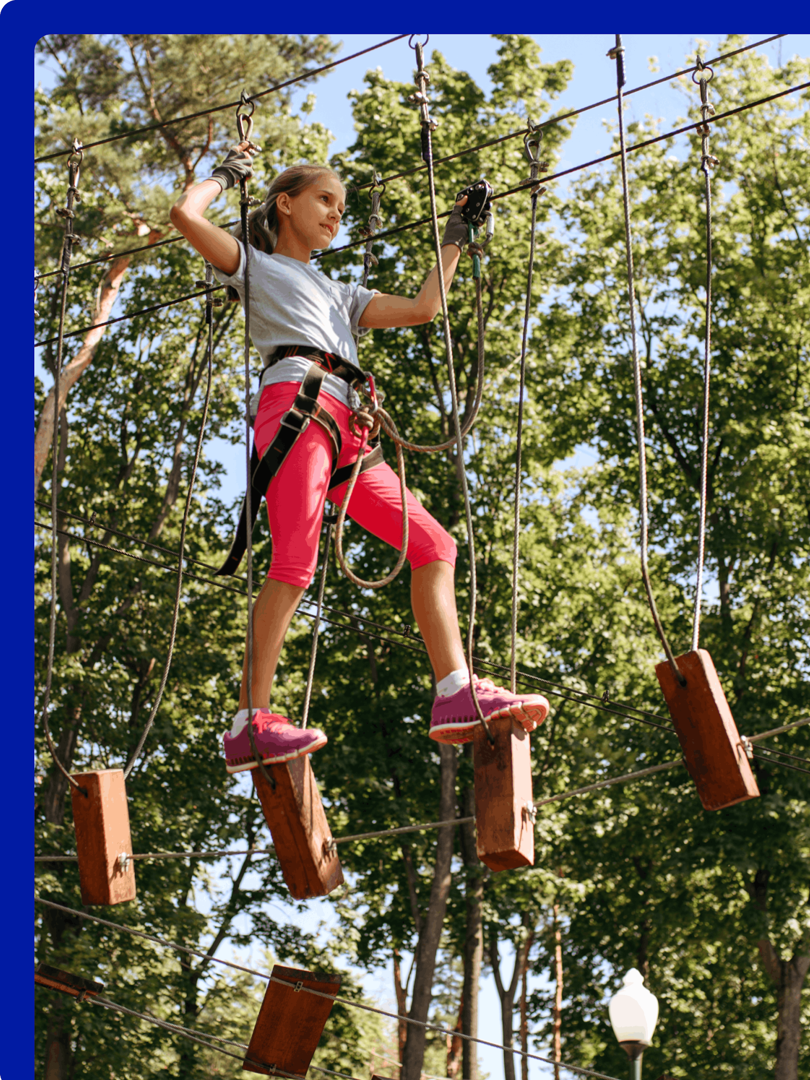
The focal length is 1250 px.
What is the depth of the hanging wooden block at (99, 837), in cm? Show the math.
Edge pixels: (97, 770), (111, 905)
Actual size ≈ 34.6 cm
Apparent size = √((111 − 97)² + (905 − 770)²) = 136 px
Depth = focal length × actual size ÷ apparent size = 1250 × 34.6 ÷ 136 = 318.0 cm
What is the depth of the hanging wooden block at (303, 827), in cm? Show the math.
Edge pixels: (279, 763), (319, 896)
Actual size ≈ 32.6 cm
Apparent size = √((319 − 279)² + (896 − 763)²) = 139 px
Depth = focal length × actual size ÷ apparent size = 1250 × 32.6 ÷ 139 = 293.2 cm
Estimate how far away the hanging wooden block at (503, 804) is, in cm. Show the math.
Edge pixels: (500, 719), (506, 869)
Actual size ≈ 33.6 cm
Apparent size = √((506 − 500)² + (869 − 719)²) = 150 px
Depth = focal length × actual size ÷ apparent size = 1250 × 33.6 ÷ 150 = 280.0 cm
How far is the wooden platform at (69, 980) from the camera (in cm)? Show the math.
Edge pixels: (35, 969), (102, 992)
Actual size ≈ 25.2 cm
Apparent size = √((102 − 35)² + (992 − 969)²) = 71 px
Depth = focal length × actual size ÷ apparent size = 1250 × 25.2 ÷ 71 = 443.7 cm
